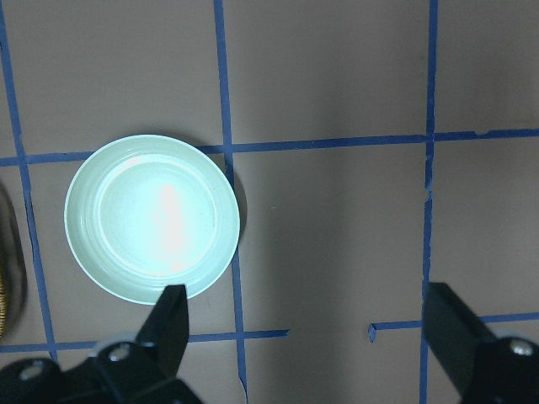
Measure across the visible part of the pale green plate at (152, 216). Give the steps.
Real span ≈ 19.5 cm
Opposite edges: (66, 233), (236, 203)
Span in the image = √((236 − 66)² + (233 − 203)²) = 173 px
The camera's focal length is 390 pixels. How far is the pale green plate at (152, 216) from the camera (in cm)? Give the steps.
Depth = focal length × real span / span in the image = 390 × 19.5 / 173 = 44.0 cm
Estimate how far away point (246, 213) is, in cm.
47.3
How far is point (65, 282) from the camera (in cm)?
48.2
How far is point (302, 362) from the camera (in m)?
0.514
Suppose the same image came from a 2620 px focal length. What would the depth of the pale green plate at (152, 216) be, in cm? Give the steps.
Depth = focal length × real span / span in the image = 2620 × 19.5 / 173 = 295.3 cm
